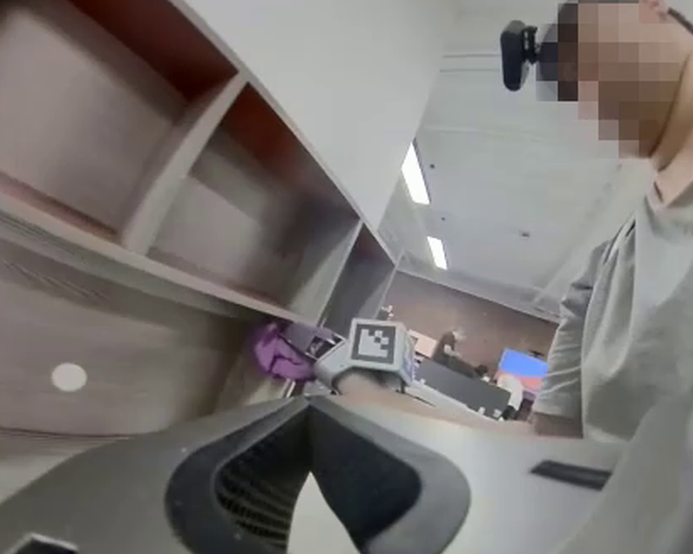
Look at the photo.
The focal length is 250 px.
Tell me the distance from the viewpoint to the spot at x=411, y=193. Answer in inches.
100.5

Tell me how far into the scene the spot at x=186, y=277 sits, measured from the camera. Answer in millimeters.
216

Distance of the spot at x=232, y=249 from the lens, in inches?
15.7

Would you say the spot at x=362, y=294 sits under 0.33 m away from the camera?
No.

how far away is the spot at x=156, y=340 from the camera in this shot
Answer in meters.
0.322

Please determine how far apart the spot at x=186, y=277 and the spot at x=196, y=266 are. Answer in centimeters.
14.4

